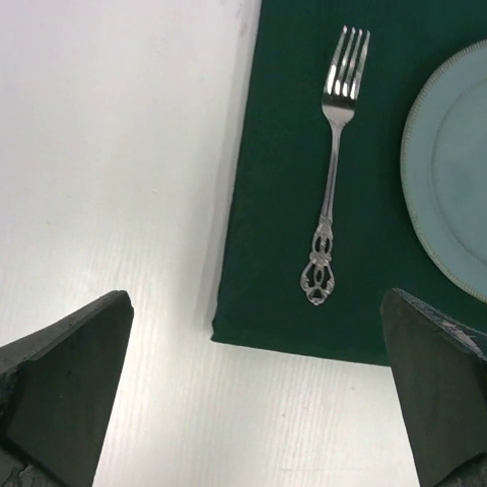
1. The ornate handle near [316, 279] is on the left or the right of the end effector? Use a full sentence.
Measured against the claw, the ornate handle near [316, 279] lies right.
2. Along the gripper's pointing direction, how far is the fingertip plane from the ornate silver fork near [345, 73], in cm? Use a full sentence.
Projected onto the approach axis, the distance from the fingertips to the ornate silver fork near [345, 73] comes to 22.7 cm.
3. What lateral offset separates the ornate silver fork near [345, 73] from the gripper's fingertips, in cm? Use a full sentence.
I need to move sideways to line up with the ornate silver fork near [345, 73], and the move is 6.7 cm right.
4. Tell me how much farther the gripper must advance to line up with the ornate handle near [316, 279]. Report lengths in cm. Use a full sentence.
Along the tool axis, the ornate handle near [316, 279] sits beyond the tool tip by 10.5 cm.
